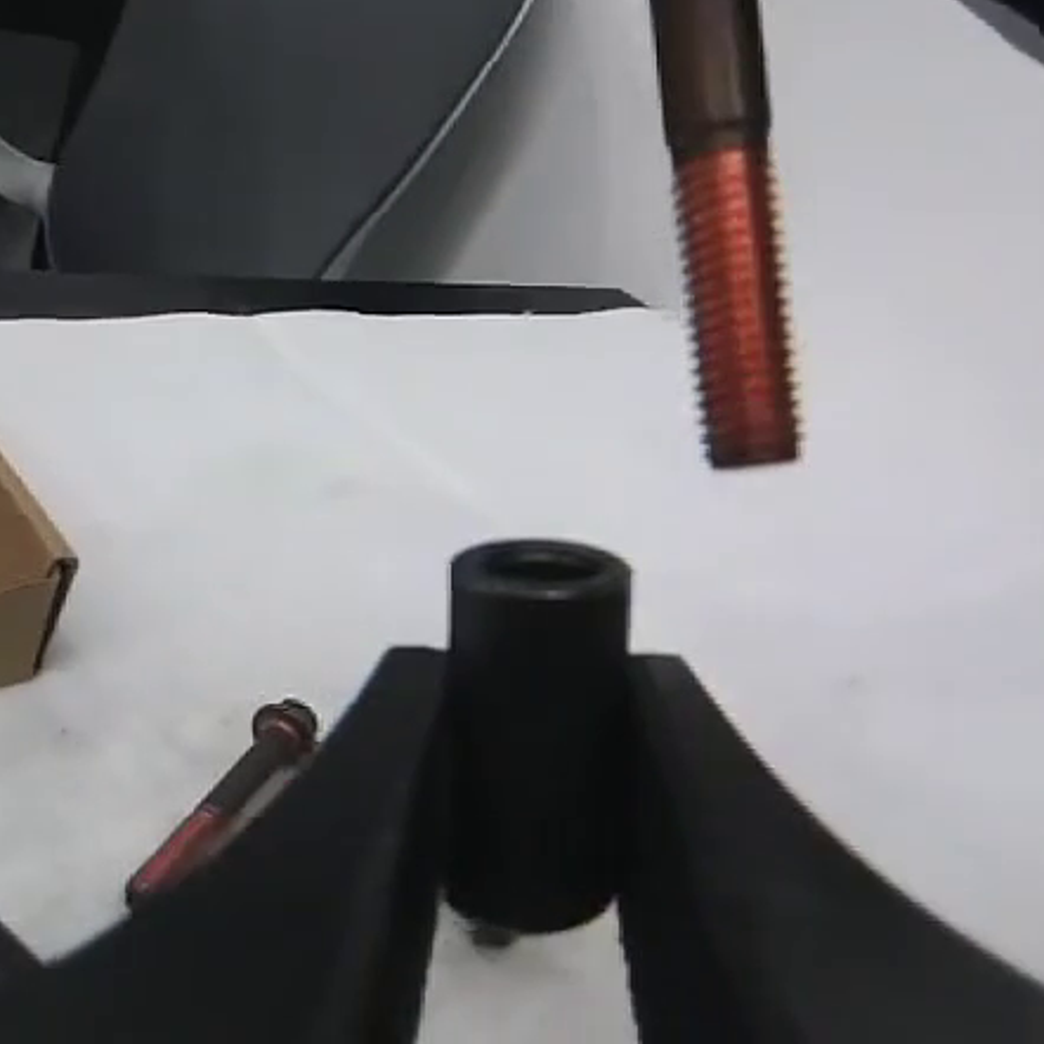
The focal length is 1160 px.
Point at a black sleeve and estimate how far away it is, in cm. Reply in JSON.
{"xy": [539, 620], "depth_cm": 10.4}
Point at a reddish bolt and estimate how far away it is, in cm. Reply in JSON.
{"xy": [728, 265], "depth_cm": 10.5}
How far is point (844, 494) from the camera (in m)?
0.664
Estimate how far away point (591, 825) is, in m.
0.107
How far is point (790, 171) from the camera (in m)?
0.817
